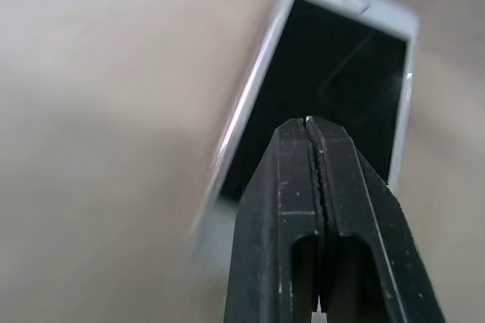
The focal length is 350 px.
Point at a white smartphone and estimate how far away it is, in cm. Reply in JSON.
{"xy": [356, 45], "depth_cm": 13.3}
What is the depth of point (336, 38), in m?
0.13
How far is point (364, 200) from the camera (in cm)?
6.2
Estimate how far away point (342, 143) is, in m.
0.07
